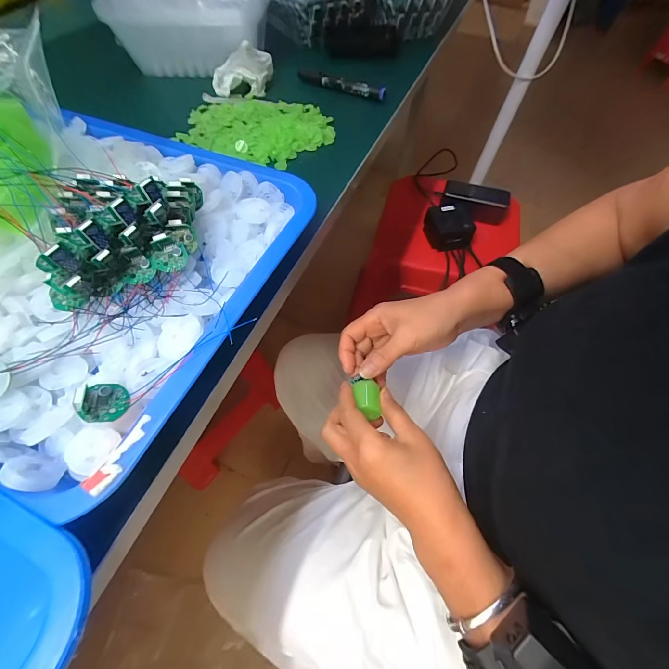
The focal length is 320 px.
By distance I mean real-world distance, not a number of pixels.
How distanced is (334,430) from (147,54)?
0.540 m

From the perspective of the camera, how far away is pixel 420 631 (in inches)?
12.06

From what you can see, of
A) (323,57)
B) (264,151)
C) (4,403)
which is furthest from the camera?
(323,57)

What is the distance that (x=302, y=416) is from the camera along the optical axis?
50.3cm

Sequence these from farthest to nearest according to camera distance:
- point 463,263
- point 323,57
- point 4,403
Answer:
point 463,263 → point 323,57 → point 4,403

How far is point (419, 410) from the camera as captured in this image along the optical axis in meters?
0.427

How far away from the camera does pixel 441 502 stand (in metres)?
0.244

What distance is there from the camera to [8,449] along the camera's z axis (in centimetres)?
18.3

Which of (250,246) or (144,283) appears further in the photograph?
(250,246)

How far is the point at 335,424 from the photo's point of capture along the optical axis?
29.8 cm

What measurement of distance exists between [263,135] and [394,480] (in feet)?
1.237

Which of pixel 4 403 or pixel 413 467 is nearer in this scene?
pixel 4 403

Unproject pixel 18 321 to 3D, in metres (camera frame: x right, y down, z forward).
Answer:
(-0.217, -0.009, 0.220)

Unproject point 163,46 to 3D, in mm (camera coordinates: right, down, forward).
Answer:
(-221, -372, 414)

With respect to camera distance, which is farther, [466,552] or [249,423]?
[249,423]

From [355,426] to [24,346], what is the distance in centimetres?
24.2

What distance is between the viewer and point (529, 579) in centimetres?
21.5

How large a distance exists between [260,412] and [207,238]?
0.686 m

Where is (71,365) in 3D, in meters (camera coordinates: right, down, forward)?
(-0.174, 0.021, 0.212)

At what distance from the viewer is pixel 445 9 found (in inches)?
20.01

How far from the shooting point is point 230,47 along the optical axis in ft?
1.339

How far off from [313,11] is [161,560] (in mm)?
1092

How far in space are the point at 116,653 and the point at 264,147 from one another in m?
0.999
